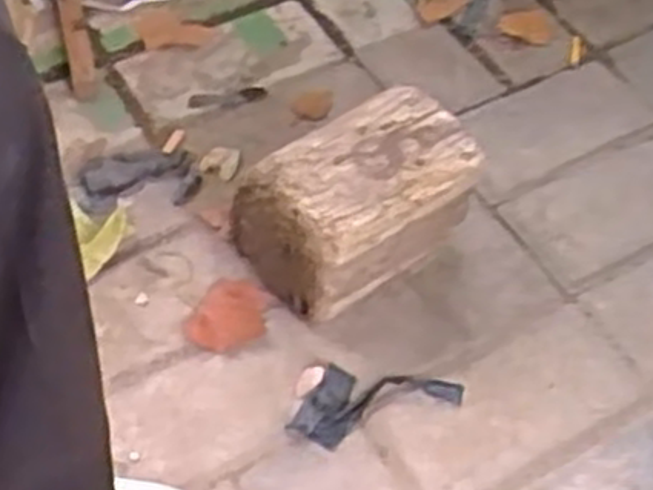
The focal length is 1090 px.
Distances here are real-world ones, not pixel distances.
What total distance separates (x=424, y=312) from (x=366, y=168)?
0.486 ft

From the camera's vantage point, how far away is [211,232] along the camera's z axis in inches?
33.89

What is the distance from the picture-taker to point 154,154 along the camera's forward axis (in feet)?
2.997

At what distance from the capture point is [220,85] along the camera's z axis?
977 millimetres

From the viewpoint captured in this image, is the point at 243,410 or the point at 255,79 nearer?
the point at 243,410

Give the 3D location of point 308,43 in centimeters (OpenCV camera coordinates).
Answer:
(-1.7, -18.8, 102.4)

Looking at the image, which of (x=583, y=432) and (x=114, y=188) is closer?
(x=583, y=432)

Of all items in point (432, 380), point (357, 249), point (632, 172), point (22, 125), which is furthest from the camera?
point (632, 172)

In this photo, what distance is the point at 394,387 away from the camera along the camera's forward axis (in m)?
0.795

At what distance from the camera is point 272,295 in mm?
829

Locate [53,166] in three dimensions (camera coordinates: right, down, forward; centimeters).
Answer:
(-9.7, -2.8, 38.6)

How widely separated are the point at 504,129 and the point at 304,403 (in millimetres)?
337

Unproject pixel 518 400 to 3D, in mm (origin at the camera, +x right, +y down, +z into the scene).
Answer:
(140, 113, 797)

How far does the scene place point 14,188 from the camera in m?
0.387

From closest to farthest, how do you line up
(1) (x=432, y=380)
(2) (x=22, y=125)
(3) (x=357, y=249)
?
(2) (x=22, y=125)
(3) (x=357, y=249)
(1) (x=432, y=380)

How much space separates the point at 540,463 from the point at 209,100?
0.425m

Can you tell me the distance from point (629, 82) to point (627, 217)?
17.5cm

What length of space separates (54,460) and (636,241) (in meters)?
0.566

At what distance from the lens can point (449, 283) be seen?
86.6cm

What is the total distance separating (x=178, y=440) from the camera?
2.479 feet

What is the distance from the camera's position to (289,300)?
0.816 metres

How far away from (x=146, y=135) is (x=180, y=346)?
220 millimetres
